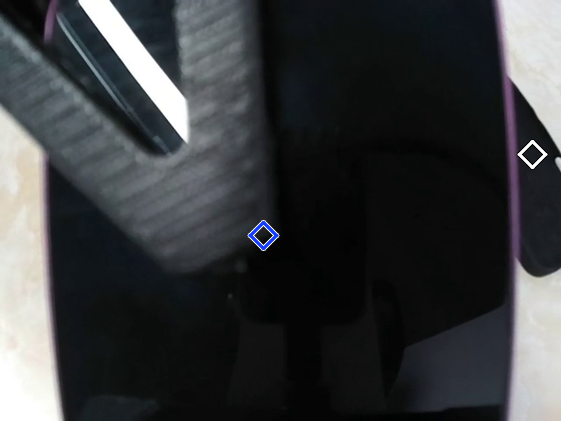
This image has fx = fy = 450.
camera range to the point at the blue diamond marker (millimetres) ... 55
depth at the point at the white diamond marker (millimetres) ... 280
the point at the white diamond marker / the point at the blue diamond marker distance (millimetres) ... 289
